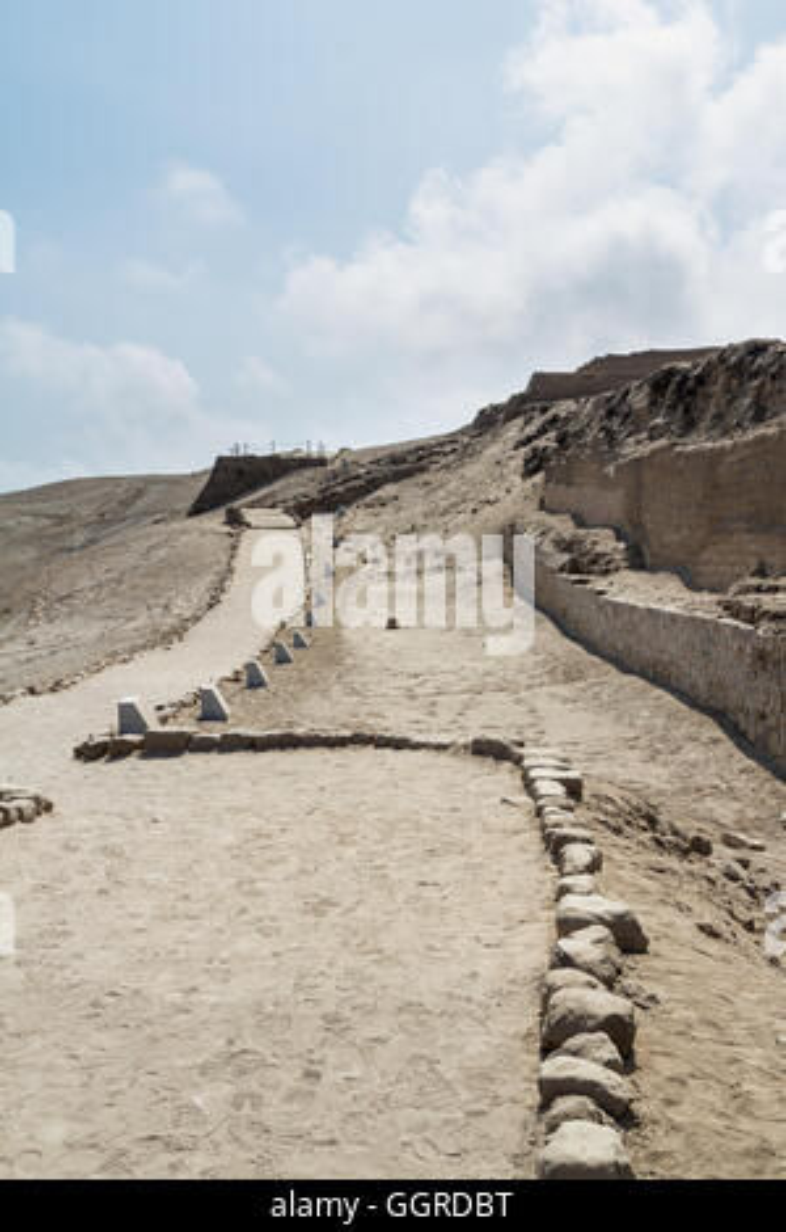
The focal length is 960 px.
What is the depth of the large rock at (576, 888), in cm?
533.6
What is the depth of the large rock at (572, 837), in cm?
621.5
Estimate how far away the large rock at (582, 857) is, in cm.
580.5
